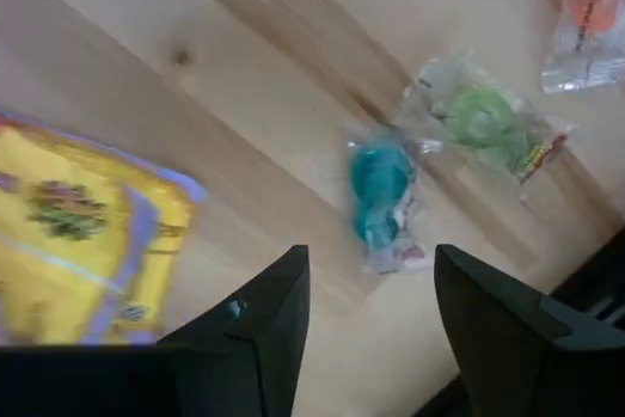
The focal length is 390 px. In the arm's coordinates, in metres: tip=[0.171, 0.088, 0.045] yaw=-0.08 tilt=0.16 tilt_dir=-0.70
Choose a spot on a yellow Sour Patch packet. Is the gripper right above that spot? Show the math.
Yellow Sour Patch packet: at (46, 207)
Spot straight below the gripper: (355, 183)
Error right in the image ≈ -0.109 m
Error up in the image ≈ 0.004 m
Image right, in the arm's axes = (cos(yaw), sin(yaw)) = (cos(-0.08), sin(-0.08)) = (0.997, -0.080)
Image up, in the arm's axes = (-sin(yaw), cos(yaw)) = (0.080, 0.997)
Move = error right × image right + error up × image up = -0.109 × (0.997, -0.080) + 0.004 × (0.080, 0.997) = (-0.108, 0.013) m
Goal = tip + move = (0.171, 0.088) + (-0.108, 0.013) = (0.063, 0.101) m
Length of the move = √((-0.108)² + 0.013²) = 0.109 m
Lined up (within 0.02 m)? 0.109 ≥ 0.02, so no
